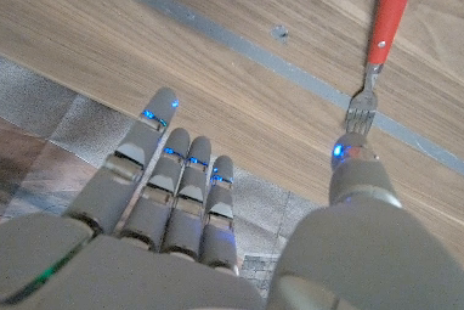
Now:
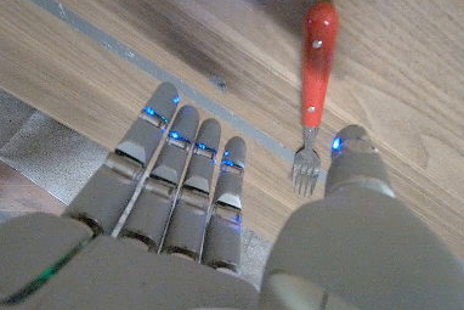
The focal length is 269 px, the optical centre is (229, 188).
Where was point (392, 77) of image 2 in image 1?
out of view
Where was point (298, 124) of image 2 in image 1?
[359, 65]
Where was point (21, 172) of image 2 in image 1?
[74, 153]
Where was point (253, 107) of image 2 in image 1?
[313, 54]
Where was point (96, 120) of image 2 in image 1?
[141, 95]
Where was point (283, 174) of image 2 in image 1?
[335, 123]
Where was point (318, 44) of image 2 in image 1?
out of view
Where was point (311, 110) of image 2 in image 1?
[381, 45]
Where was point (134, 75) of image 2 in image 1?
[190, 39]
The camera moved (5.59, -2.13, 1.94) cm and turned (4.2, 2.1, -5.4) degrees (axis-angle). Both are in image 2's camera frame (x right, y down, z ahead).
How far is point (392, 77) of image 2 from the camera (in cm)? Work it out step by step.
Same point in image 1: out of view, so can't triangulate
Depth ≈ 16.5 cm
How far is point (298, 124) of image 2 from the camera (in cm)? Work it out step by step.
Same point in image 1: (359, 65)
Lens distortion: small, but non-square pixels can throw off triangulation
Depth ≈ 23.1 cm
